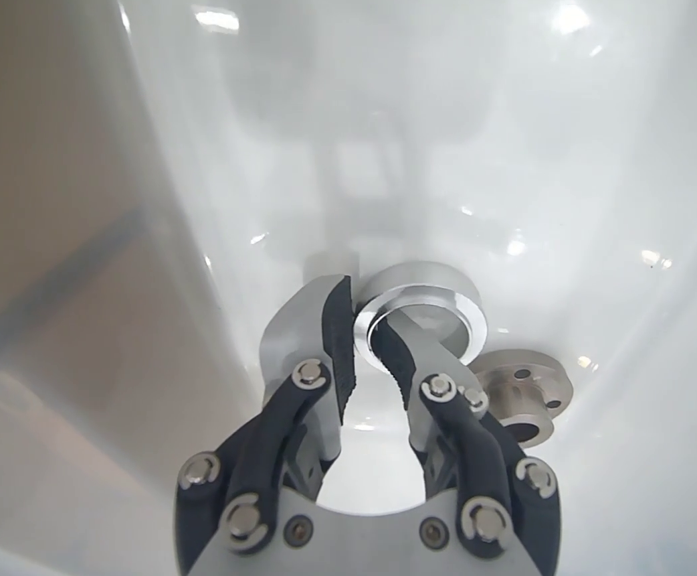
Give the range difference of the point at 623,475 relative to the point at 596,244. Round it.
2 cm.
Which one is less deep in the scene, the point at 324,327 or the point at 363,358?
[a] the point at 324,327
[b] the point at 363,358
a
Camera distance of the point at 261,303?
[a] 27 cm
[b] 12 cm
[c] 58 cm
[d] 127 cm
b
